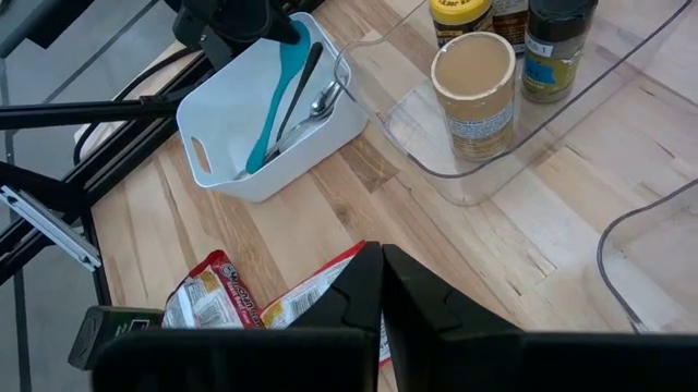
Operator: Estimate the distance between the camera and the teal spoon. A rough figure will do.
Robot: Roughly 423 millimeters
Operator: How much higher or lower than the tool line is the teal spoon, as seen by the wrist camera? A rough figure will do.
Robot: 70 millimeters up
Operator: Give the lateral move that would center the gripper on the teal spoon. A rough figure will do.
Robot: 76 millimeters left
